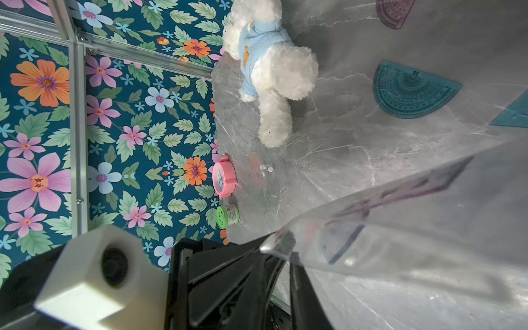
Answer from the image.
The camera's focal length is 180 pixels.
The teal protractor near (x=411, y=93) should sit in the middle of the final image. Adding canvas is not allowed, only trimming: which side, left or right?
Left
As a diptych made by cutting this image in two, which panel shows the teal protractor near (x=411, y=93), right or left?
Right
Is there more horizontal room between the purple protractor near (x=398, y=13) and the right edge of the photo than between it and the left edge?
No
